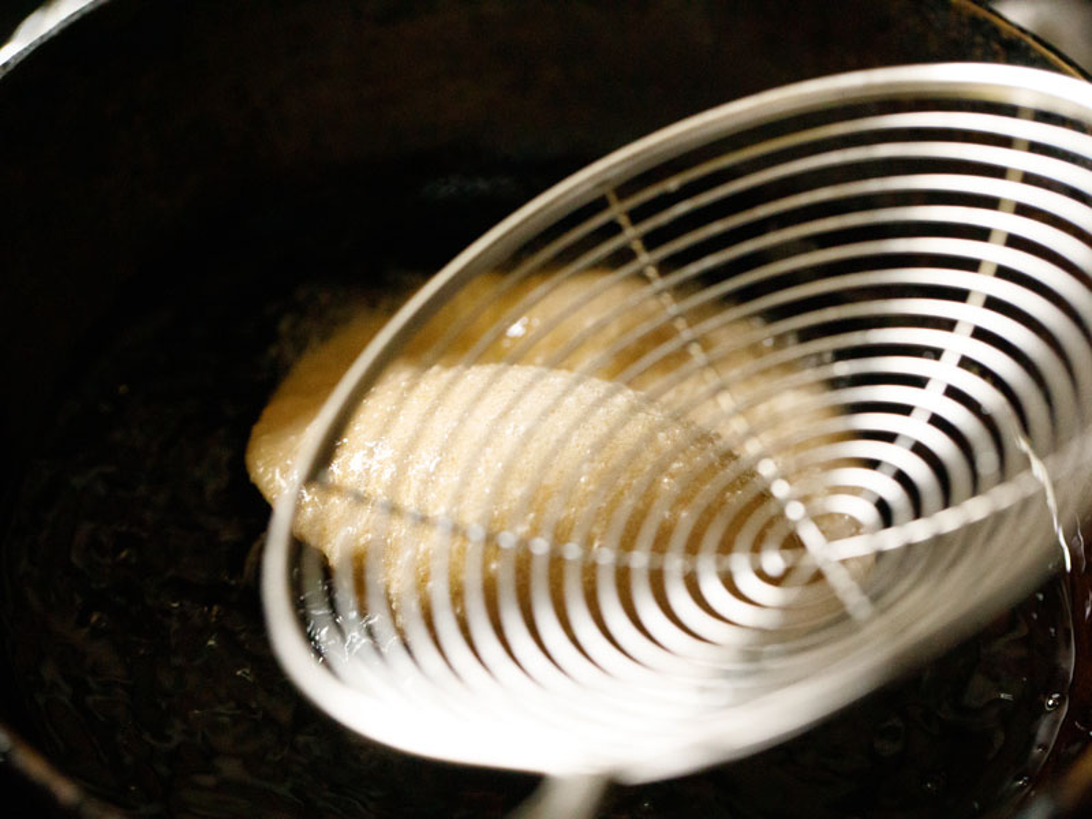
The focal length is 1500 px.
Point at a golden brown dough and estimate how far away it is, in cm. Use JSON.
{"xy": [526, 441], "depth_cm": 30.7}
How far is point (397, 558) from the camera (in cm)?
29.9
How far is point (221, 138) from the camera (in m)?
0.358
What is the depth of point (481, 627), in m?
0.289
